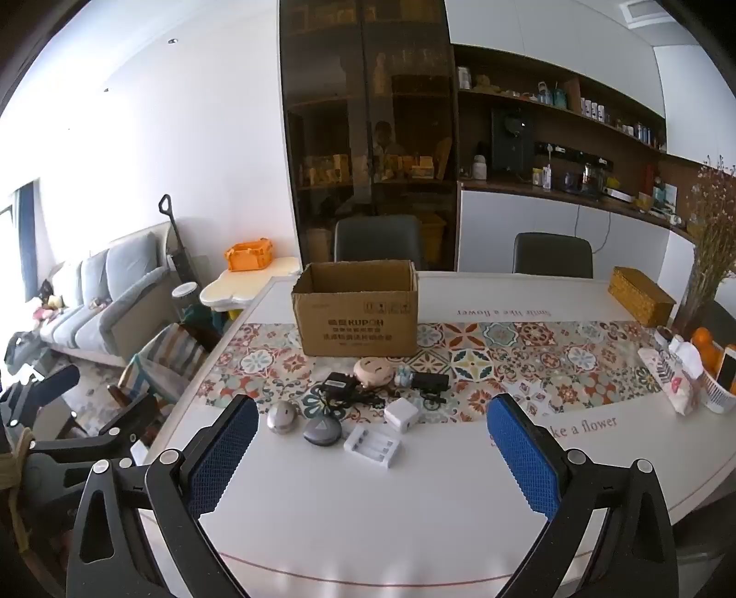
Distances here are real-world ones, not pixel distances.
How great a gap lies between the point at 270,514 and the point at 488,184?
57.69 inches

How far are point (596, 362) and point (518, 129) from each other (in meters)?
1.395

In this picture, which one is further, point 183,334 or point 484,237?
point 484,237

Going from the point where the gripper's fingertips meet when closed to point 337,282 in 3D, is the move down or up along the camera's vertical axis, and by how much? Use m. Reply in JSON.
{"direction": "up", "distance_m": 0.114}

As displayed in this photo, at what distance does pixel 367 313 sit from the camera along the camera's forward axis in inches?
20.16

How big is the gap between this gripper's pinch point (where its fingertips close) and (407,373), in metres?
0.380

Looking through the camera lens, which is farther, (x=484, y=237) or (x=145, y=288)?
(x=145, y=288)

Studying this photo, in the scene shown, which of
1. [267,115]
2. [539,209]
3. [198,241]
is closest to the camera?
[539,209]

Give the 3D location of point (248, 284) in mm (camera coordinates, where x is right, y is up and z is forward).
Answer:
(-728, 192, 1547)

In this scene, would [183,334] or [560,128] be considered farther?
[560,128]

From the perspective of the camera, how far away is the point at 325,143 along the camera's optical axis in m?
1.225

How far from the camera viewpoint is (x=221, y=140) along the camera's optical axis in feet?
4.808

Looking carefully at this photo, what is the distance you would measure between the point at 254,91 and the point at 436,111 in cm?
118.2

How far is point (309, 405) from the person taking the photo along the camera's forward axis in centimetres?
47.6

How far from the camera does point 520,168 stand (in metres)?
1.335

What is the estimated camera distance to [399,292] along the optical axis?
486 mm

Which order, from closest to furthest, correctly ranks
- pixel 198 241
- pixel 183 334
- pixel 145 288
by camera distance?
1. pixel 183 334
2. pixel 145 288
3. pixel 198 241

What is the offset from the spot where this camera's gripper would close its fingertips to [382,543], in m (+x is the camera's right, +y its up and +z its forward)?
(0.011, -0.245, 0.140)

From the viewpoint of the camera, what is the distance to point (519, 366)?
52.0 cm

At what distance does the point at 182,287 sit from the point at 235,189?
2.474 feet

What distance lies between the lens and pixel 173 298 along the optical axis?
1.439 metres

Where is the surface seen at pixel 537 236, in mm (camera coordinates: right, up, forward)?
(589, 287, 861)

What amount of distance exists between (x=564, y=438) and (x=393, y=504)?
298mm

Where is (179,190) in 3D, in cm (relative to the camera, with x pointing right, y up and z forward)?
(-147.4, 96.8, 164.3)

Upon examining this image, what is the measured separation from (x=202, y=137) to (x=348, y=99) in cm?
117.1

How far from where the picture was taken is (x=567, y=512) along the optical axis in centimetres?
4.6

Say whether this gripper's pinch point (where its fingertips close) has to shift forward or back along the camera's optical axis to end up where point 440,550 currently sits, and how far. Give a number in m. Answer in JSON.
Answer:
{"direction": "forward", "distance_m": 0.124}
